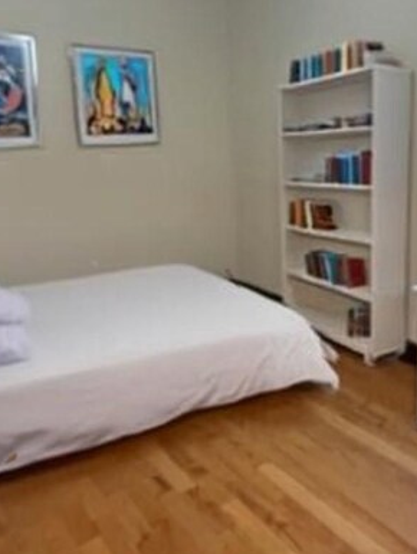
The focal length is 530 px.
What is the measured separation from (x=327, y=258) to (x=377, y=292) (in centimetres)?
47

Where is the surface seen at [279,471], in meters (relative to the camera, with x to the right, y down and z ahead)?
(0.29, 0.74, 2.10)

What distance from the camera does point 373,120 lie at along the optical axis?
8.68ft

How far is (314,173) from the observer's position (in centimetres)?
348

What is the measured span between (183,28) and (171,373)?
109 inches

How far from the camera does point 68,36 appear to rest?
3576 mm

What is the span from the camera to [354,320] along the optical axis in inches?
124

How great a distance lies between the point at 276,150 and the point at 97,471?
2.49m

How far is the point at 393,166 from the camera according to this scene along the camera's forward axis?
2761 mm

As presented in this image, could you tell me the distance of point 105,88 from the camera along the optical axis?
373 cm

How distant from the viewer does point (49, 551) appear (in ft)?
5.91

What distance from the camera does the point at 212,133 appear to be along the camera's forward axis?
166 inches

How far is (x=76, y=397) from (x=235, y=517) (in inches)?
29.3

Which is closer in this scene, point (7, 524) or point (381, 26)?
point (7, 524)

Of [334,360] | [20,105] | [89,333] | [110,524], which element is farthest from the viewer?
[20,105]

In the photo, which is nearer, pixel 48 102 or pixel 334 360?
pixel 334 360

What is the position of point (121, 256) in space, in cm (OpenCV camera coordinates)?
(-61, -17, 406)

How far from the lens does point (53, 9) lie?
3.50m

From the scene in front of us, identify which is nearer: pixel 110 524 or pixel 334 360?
pixel 110 524

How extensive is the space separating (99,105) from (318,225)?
5.63 ft

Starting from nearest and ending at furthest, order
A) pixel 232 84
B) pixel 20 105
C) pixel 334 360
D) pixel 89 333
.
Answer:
pixel 89 333
pixel 334 360
pixel 20 105
pixel 232 84

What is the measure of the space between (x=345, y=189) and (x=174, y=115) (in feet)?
5.36

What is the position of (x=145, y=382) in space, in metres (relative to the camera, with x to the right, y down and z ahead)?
(-0.23, 0.42, 2.26)
